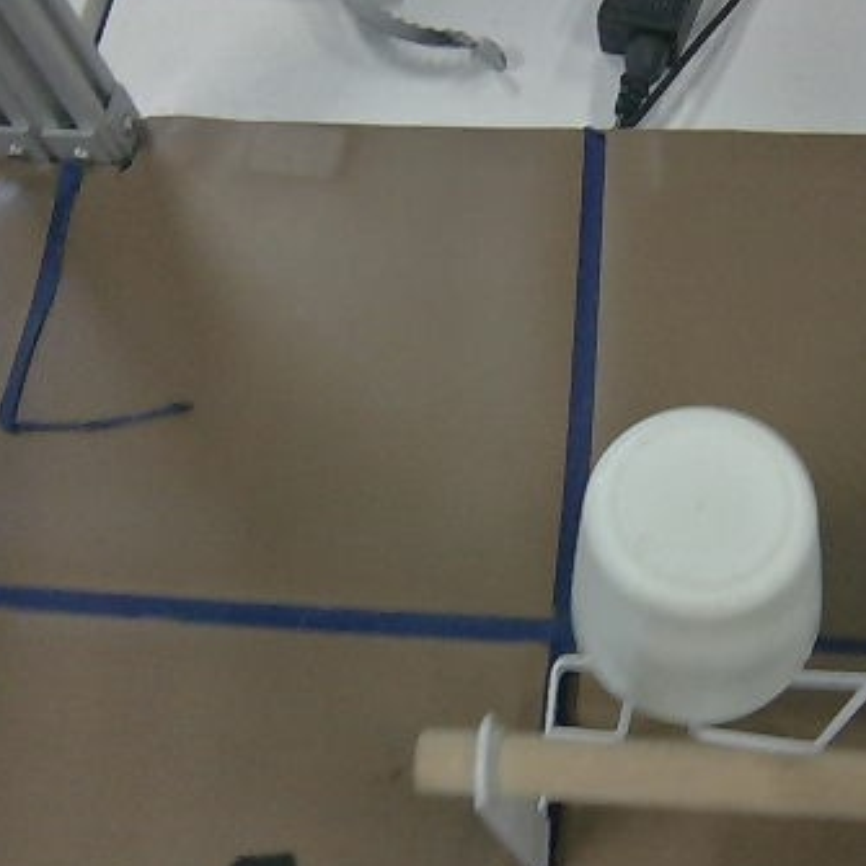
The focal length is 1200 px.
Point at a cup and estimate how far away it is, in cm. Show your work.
Location: (696, 575)
Endpoints: (575, 564), (818, 564)
Size in pixels = 818 - 575 = 243 px
Real size ≈ 6.0 cm
Distance = focal length · real size / size in pixels = 1200 · 6.0 / 243 = 29.6 cm
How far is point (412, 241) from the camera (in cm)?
52.4
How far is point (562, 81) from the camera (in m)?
0.650
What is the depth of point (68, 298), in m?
0.526
